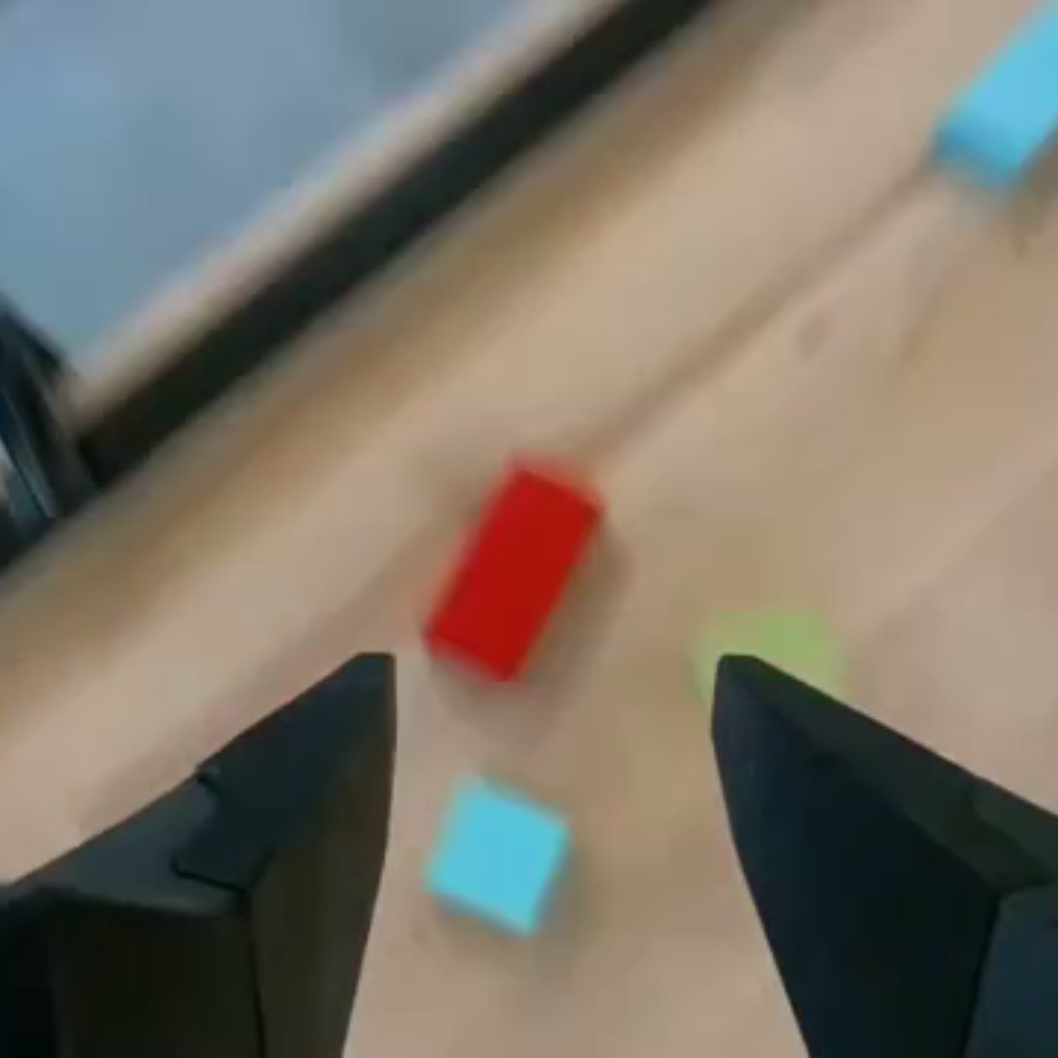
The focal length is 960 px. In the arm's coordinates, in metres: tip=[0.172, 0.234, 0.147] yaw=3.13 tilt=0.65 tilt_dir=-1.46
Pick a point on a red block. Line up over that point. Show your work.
Red block: at (515, 574)
Spot straight below the gripper: (576, 774)
Gap right in the image ≈ -0.016 m
Gap up in the image ≈ 0.053 m
Image right, in the arm's axes = (cos(yaw), sin(yaw)) = (cos(3.13), sin(3.13)) = (-1.000, 0.012)
Image up, in the arm's axes = (-sin(yaw), cos(yaw)) = (-0.012, -1.000)
Move = gap right * image right + gap up * image up = -0.016 * (-1.000, 0.012) + 0.053 * (-0.012, -1.000) = (0.015, -0.053) m
New position = tip + move = (0.172, 0.234) + (0.015, -0.053) = (0.187, 0.181) m
Distance to move = sqrt(0.015^2 + (-0.053)^2) = 0.055 m
Lined up before moving (within 0.02 m)? 0.055 >= 0.02, so no
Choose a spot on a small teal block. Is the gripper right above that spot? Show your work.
Small teal block: at (501, 853)
Spot straight below the gripper: (576, 774)
Gap right in the image ≈ -0.020 m
Gap up in the image ≈ -0.020 m
Image right, in the arm's axes = (cos(yaw), sin(yaw)) = (cos(3.13), sin(3.13)) = (-1.000, 0.012)
Image up, in the arm's axes = (-sin(yaw), cos(yaw)) = (-0.012, -1.000)
Move = gap right * image right + gap up * image up = -0.020 * (-1.000, 0.012) + (-0.020) * (-0.012, -1.000) = (0.020, 0.020) m
New position = tip + move = (0.172, 0.234) + (0.020, 0.020) = (0.192, 0.254) m
Distance to move = sqrt(0.020^2 + 0.020^2) = 0.028 m
Lined up (within 0.02 m)? 0.028 >= 0.02, so no
